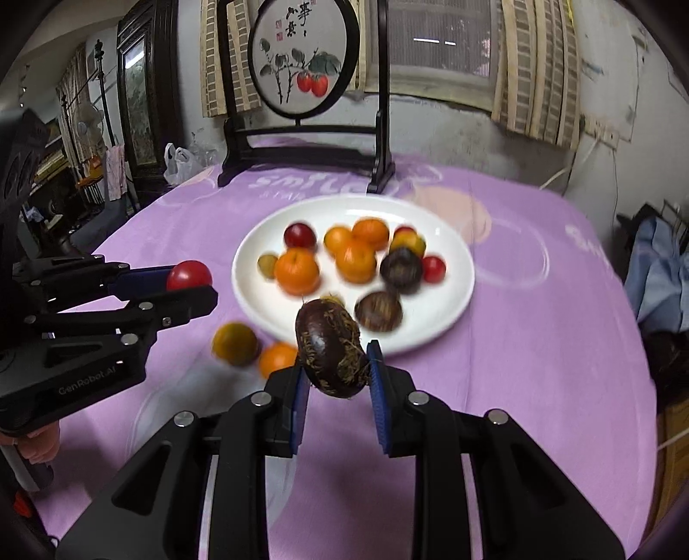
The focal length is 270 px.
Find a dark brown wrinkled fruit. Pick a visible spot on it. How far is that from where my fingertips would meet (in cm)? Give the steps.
Where the fingertips would meet: at (343, 355), depth ≈ 12.9 cm
Dark brown wrinkled fruit: at (333, 354), depth ≈ 9.6 cm
Ahead = object depth − fingertip depth = 9.6 − 12.9 = -3.3 cm
Right of the fingertips ≈ -0.4 cm
Down from the fingertips ≈ -1.0 cm
Total distance = √(ahead² + right² + down²) = √((-3.3)² + (-0.4)² + (-1.0)²) = 3.5 cm
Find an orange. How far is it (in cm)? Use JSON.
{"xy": [278, 359], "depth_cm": 18.9}
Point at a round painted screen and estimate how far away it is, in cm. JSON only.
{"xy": [302, 56], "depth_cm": 33.4}
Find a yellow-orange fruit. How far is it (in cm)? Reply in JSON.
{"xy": [236, 343], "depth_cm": 20.1}
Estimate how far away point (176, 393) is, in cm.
19.2
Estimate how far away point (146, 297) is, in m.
0.10
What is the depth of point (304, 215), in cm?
35.3
